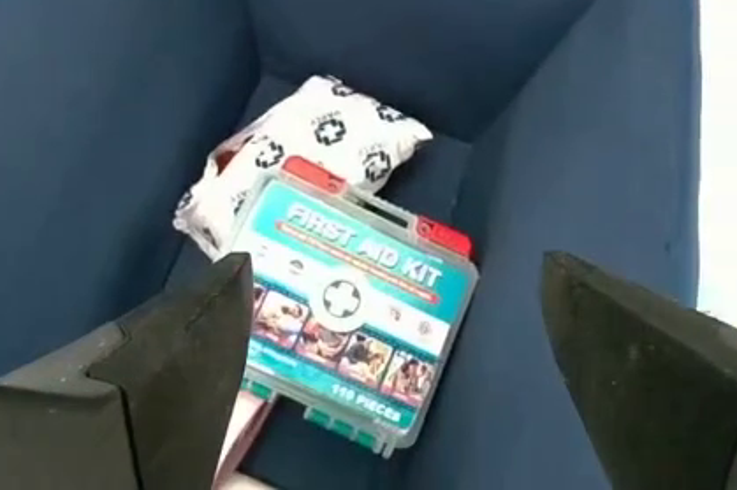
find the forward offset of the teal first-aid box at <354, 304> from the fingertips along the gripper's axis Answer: The teal first-aid box at <354, 304> is 18.1 centimeters ahead.
